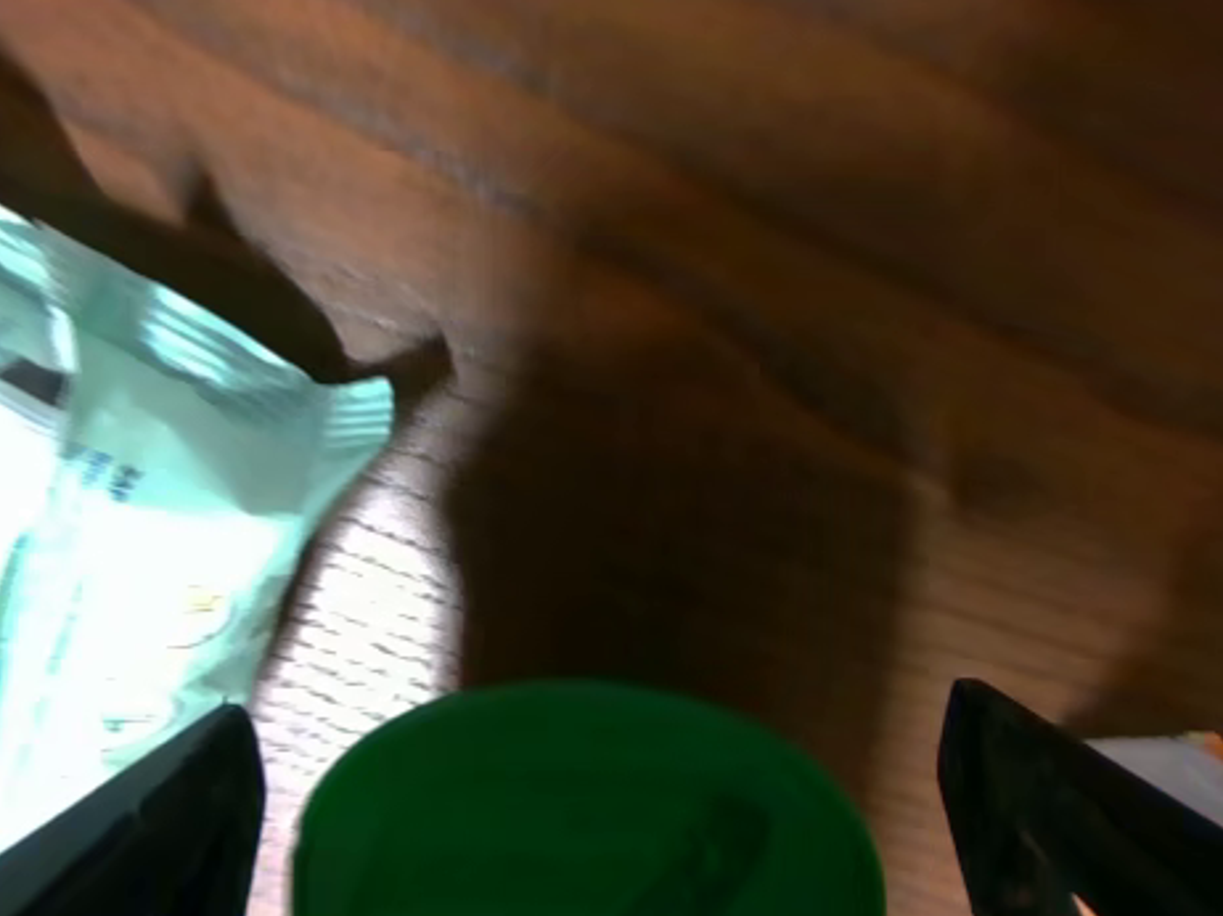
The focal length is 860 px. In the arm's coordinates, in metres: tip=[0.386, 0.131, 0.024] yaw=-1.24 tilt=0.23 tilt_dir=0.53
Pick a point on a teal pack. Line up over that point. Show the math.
Teal pack: at (46, 461)
Spot straight below the gripper: (592, 639)
Gap right in the image ≈ -0.062 m
Gap up in the image ≈ 0.032 m
Image right, in the arm's axes = (cos(yaw), sin(yaw)) = (cos(-1.24), sin(-1.24)) = (0.325, -0.946)
Image up, in the arm's axes = (-sin(yaw), cos(yaw)) = (0.946, 0.325)
Move = gap right × image right + gap up × image up = -0.062 × (0.325, -0.946) + 0.032 × (0.946, 0.325) = (0.010, 0.069) m
Target = tip + move = (0.386, 0.131) + (0.010, 0.069) = (0.396, 0.200) m
Length of the move = √(0.010² + 0.069²) = 0.070 m
Lined up before moving (within 0.02 m)? 0.070 ≥ 0.02, so no
